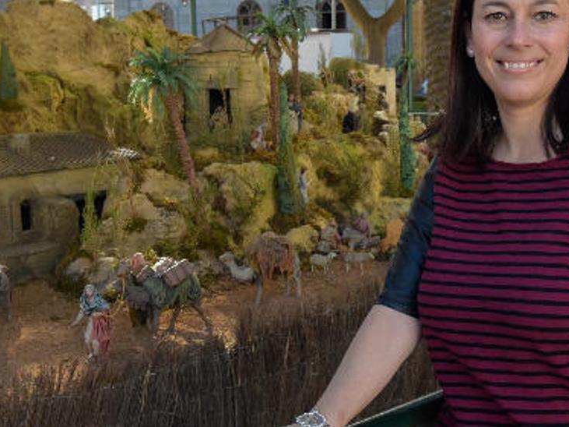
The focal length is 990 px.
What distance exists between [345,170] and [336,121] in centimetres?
283

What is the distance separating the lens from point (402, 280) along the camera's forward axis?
2292mm

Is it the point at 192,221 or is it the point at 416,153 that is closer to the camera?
the point at 192,221

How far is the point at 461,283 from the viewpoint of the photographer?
6.84 feet

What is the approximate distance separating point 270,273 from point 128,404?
7274 millimetres

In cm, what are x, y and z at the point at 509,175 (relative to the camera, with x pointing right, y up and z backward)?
(48, 8, -210)

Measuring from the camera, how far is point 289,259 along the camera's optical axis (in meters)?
14.6

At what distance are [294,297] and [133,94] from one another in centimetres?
423

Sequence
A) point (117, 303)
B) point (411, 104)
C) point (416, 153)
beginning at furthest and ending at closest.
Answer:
point (411, 104) > point (416, 153) > point (117, 303)

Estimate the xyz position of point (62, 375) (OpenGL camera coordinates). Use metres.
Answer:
(-1.68, -1.23, -7.66)

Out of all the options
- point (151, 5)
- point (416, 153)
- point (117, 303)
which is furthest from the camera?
point (151, 5)

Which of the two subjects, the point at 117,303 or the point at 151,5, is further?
the point at 151,5

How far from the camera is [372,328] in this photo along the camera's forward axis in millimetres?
2324

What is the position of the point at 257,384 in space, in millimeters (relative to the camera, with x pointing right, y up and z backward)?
(-210, -1330, -7736)

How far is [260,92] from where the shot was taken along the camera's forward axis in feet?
64.2

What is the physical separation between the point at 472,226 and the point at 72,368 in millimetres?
6112

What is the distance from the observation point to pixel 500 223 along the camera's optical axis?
2055 millimetres

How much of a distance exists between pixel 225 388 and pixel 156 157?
9.85 m

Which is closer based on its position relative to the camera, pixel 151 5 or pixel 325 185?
pixel 325 185

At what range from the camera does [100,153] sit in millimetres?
16980

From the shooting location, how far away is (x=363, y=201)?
18.2 meters

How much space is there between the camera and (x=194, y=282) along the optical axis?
13.0 m

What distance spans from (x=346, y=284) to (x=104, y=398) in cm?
793
